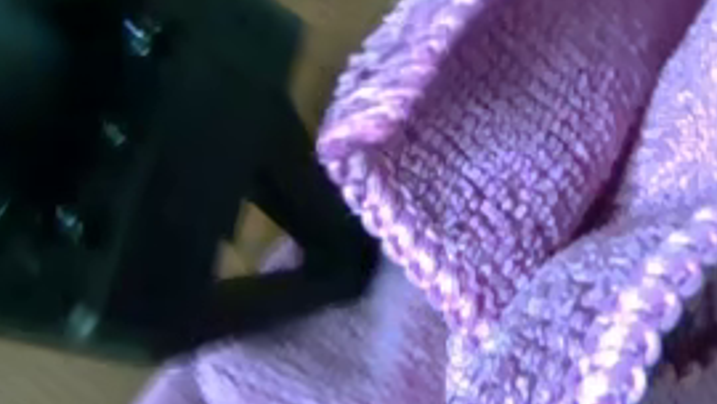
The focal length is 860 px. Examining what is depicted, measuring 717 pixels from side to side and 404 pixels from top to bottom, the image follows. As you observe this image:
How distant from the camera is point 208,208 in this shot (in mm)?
154

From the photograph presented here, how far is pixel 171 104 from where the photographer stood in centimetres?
14.4

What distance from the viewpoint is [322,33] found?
29.7cm

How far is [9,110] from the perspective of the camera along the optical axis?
14.0 centimetres

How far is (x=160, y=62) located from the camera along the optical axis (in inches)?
5.74

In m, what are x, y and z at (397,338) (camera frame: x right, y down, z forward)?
(0.010, 0.033, 0.219)

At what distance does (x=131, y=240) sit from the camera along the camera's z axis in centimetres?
14.1

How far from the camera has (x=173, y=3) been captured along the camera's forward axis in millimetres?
149

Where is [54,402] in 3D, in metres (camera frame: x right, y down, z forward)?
(-0.087, 0.058, 0.280)

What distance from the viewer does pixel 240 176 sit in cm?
15.9

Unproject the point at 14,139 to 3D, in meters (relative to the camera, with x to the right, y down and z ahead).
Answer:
(-0.051, -0.010, 0.141)

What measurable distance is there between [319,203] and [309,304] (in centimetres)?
2.5

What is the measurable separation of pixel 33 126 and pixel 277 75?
0.04m

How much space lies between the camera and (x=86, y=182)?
14.6 cm
